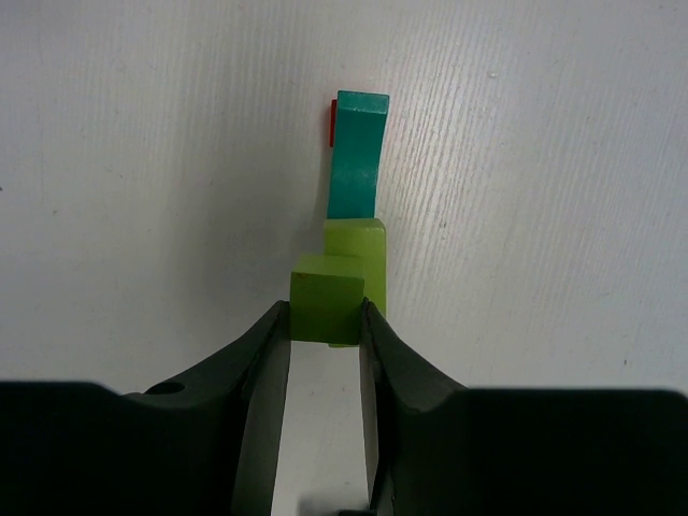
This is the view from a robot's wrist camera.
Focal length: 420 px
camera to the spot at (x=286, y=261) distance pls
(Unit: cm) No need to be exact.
approx. 27 cm
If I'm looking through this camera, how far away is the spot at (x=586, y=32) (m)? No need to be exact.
approx. 0.23 m
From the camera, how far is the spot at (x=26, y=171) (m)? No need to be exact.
approx. 0.25 m
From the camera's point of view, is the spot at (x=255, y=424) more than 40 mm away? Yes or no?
yes
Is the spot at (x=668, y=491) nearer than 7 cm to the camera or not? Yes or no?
yes
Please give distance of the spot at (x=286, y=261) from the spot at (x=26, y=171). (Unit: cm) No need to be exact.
approx. 17 cm
